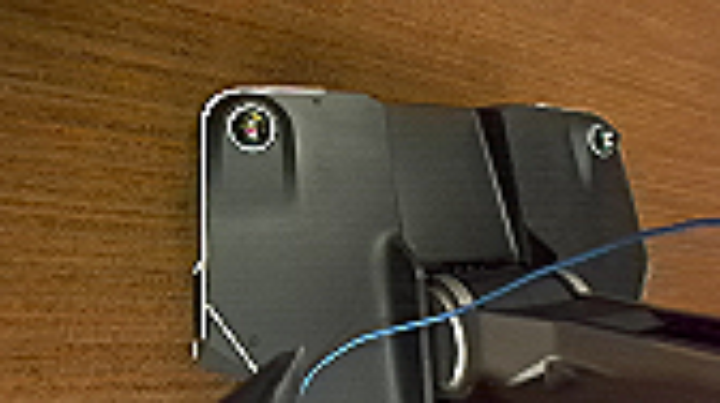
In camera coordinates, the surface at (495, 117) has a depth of 58.5 centimetres.
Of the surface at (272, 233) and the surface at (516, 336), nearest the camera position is the surface at (516, 336).
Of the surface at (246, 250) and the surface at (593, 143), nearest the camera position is the surface at (246, 250).
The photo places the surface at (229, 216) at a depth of 42.3 centimetres.
